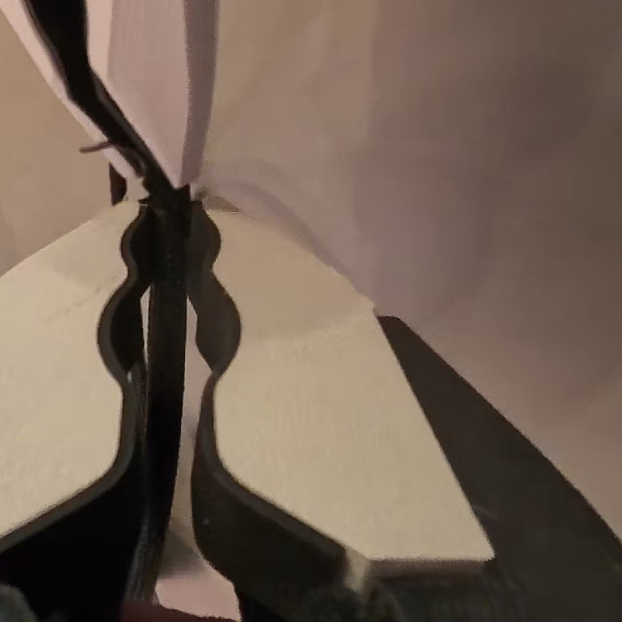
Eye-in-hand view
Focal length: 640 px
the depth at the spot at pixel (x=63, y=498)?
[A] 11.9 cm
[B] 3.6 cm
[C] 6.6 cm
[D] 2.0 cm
[C]

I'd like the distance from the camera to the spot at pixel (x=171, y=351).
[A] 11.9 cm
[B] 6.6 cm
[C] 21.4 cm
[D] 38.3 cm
[A]

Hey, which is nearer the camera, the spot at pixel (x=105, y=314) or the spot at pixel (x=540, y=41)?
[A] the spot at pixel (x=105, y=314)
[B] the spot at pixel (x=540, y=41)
[A]

